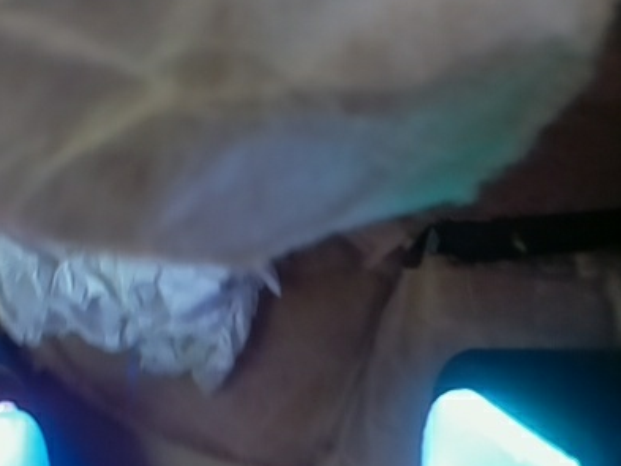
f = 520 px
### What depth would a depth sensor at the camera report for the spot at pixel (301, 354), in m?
0.116

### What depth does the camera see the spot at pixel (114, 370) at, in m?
0.104

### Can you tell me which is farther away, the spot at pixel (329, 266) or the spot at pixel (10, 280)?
spot at pixel (329, 266)

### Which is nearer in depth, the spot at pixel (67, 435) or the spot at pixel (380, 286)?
spot at pixel (67, 435)

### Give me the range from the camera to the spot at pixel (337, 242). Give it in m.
0.122

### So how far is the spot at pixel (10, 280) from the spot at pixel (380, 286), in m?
0.080

